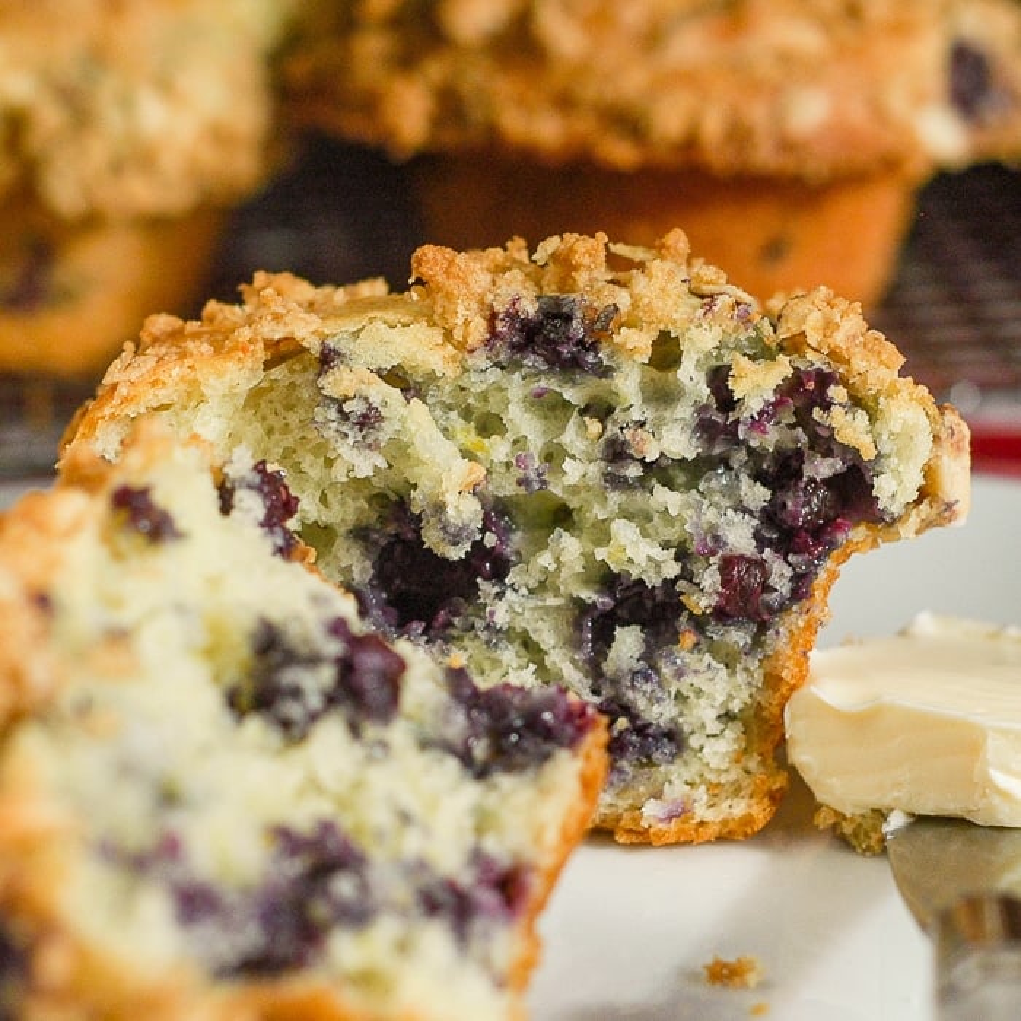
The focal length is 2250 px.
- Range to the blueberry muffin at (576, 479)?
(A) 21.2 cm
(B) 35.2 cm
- A
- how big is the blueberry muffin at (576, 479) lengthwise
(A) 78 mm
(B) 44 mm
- A
